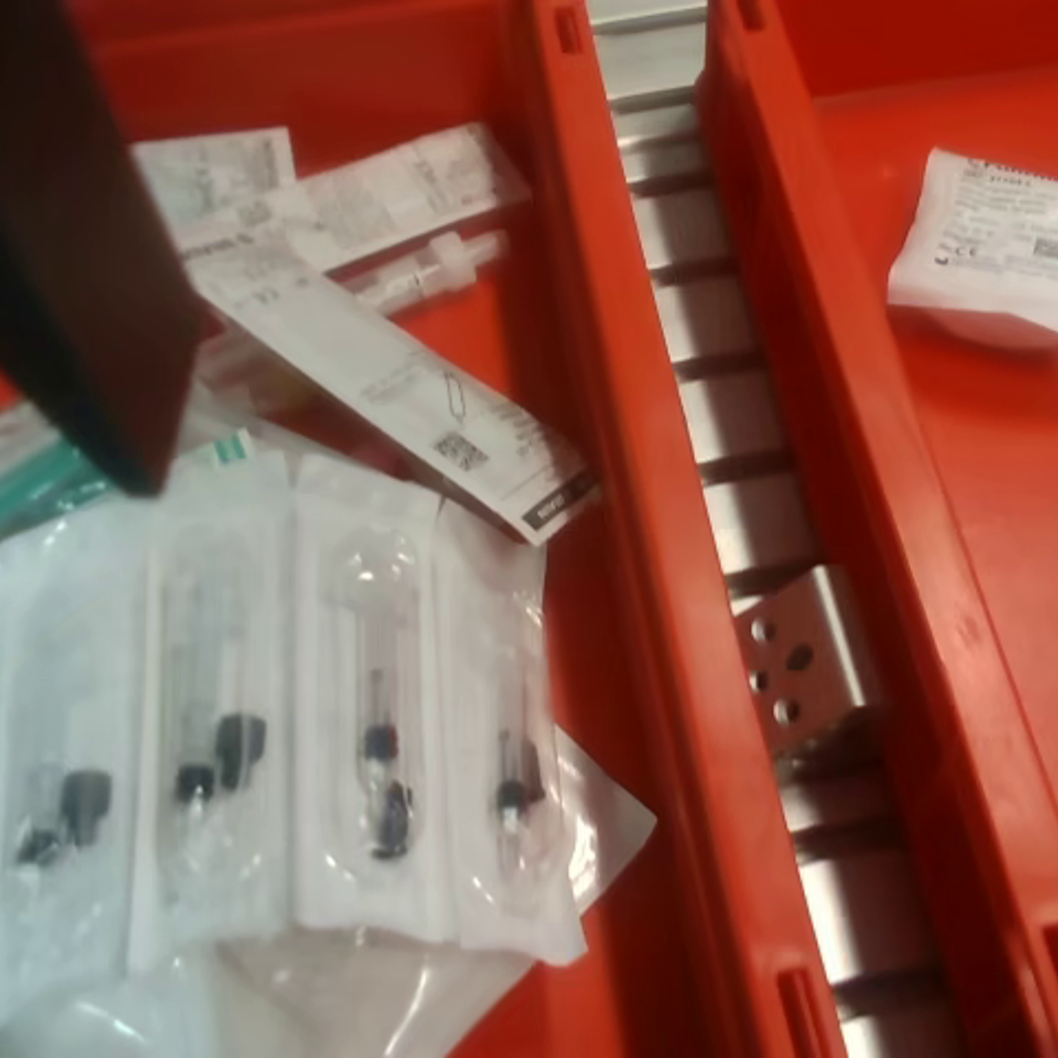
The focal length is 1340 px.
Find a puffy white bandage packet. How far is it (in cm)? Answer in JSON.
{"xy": [1017, 258], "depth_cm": 40.8}
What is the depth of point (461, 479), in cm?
36.8
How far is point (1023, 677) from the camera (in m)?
0.383
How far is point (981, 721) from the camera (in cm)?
29.6
